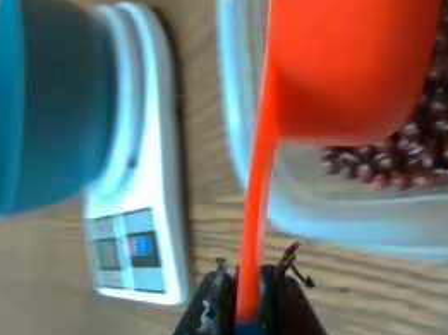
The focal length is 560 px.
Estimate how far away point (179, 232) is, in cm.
35.4
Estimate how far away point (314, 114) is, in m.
0.100
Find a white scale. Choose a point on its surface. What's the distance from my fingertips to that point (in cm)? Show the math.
Where the fingertips would meet: at (265, 303), depth ≈ 9.5 cm
White scale: at (136, 237), depth ≈ 38.4 cm
Forward = object depth - fingertip depth = 38.4 - 9.5 = 28.9 cm
Right of the fingertips ≈ -9.0 cm
Down from the fingertips ≈ 6.1 cm
Straight-line distance = √(forward² + right² + down²) = √(28.9² + (-9.0)² + 6.1²) = 30.9 cm
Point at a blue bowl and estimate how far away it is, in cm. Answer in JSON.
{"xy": [52, 66], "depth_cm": 33.7}
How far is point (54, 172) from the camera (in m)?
0.350
